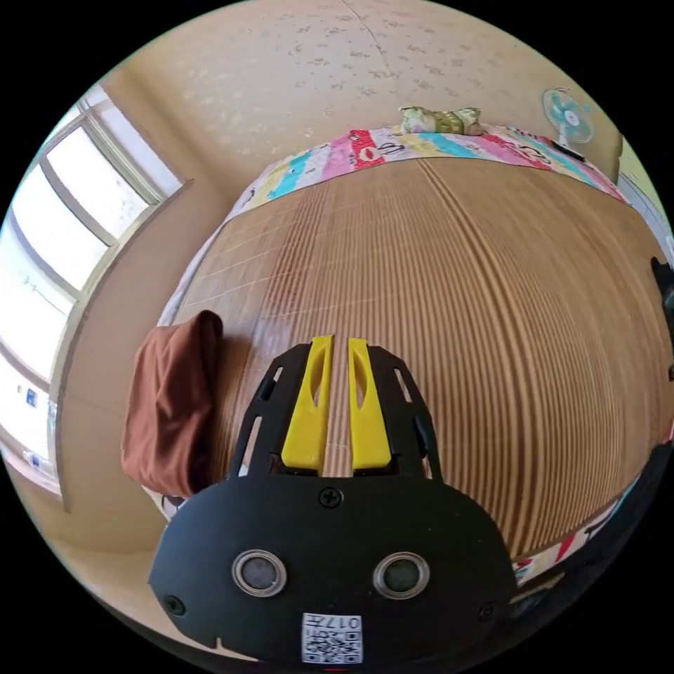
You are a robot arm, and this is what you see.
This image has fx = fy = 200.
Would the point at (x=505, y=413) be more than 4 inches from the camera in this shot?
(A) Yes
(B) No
A
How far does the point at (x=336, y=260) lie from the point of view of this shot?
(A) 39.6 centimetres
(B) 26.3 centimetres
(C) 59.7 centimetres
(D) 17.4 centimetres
A
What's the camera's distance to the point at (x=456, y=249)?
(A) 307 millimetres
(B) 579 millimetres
A
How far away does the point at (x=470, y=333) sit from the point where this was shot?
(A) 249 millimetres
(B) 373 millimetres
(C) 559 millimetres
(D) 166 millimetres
A
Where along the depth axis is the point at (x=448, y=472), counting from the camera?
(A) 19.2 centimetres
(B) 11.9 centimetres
A
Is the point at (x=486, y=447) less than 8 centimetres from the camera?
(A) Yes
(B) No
B
